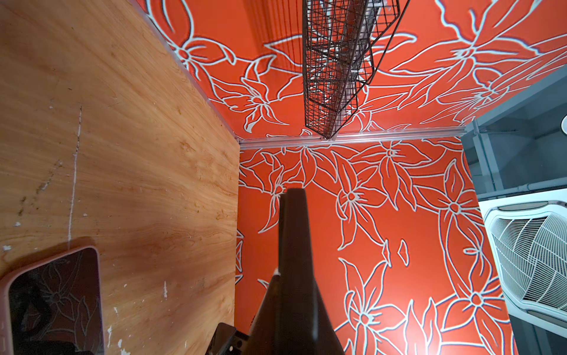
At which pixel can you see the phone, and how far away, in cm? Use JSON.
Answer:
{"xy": [59, 305], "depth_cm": 19.4}

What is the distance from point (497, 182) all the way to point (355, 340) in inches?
101.65

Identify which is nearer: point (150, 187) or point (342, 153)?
point (150, 187)

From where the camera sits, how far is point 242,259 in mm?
791

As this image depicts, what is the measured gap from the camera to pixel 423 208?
30.53 inches

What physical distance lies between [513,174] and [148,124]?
10.642 feet

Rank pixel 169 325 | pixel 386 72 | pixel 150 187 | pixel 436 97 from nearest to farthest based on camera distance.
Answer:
pixel 150 187 → pixel 169 325 → pixel 386 72 → pixel 436 97

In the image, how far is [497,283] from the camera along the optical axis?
2.274 feet

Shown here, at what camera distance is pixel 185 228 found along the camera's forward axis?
417 millimetres

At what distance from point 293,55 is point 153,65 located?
0.944 feet

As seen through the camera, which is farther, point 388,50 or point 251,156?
point 251,156

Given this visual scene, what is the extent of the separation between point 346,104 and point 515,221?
2.121m

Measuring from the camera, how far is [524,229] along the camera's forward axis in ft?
5.243

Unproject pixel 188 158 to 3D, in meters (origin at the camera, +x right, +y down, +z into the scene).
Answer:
(-0.223, -0.026, 0.445)

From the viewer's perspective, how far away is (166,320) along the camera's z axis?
13.88 inches

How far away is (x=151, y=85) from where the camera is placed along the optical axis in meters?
0.341

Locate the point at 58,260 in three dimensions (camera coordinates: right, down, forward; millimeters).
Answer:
(-225, 82, 194)

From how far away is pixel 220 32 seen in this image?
405mm
